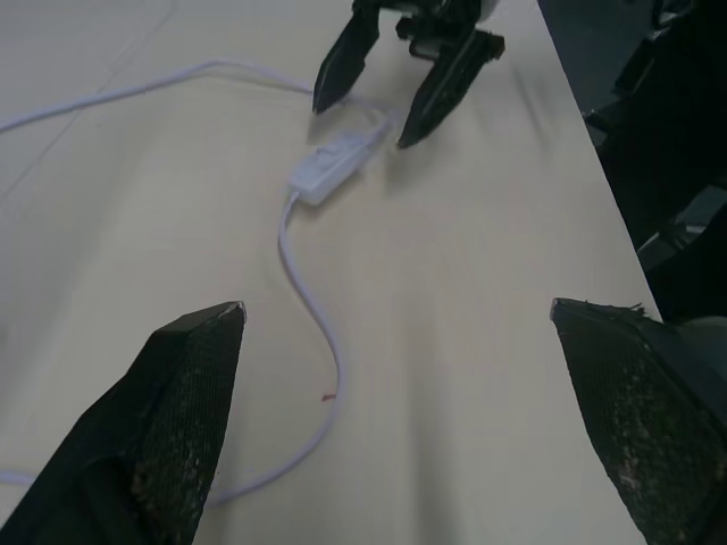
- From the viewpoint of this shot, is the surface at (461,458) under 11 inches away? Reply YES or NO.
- YES.
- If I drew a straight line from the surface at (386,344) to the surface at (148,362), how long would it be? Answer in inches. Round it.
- The distance separating the surface at (386,344) and the surface at (148,362) is roughly 6 inches.
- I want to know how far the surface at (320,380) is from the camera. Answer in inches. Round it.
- The estimated depth of the surface at (320,380) from the camera is 8 inches.
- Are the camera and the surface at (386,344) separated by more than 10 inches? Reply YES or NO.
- NO.
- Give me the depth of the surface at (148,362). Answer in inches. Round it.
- The distance from the camera to the surface at (148,362) is 3 inches.
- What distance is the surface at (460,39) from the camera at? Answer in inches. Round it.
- In this image, the depth of the surface at (460,39) is roughly 10 inches.
